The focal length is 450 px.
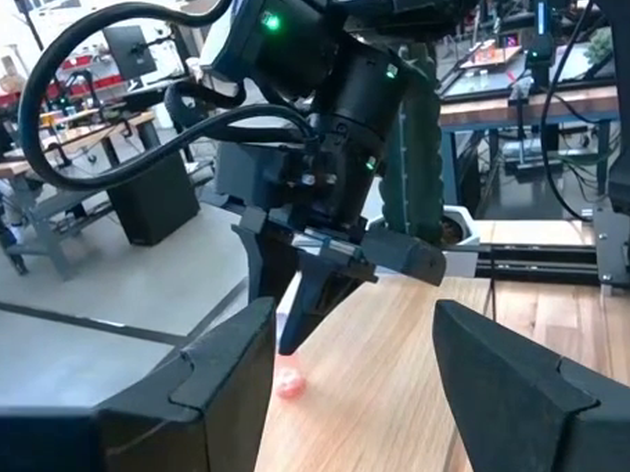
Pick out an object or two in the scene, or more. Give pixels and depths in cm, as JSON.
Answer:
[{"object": "pink bottle", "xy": [290, 385], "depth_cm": 32.8}]

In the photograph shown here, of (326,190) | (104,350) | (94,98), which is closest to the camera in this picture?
(326,190)

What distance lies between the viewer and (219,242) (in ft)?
10.226

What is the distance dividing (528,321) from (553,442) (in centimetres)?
54.1

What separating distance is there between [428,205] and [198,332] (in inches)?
75.91

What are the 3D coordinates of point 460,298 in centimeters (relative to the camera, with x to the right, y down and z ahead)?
(12.5, 5.4, 38.3)

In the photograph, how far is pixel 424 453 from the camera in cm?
25.8

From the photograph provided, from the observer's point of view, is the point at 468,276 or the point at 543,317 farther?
the point at 543,317

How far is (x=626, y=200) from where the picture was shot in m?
0.530

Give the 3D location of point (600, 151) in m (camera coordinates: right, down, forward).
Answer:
(1.631, -0.483, 2.526)

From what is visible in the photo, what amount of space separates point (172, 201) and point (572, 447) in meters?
3.570

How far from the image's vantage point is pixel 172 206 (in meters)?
3.435

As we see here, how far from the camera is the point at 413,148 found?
441 millimetres

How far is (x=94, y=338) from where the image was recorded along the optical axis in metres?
2.367

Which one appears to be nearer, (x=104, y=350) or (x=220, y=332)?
(x=220, y=332)

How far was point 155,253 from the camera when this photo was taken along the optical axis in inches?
125.37

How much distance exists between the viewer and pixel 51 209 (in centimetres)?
318.2

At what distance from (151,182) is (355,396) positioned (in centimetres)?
323.7
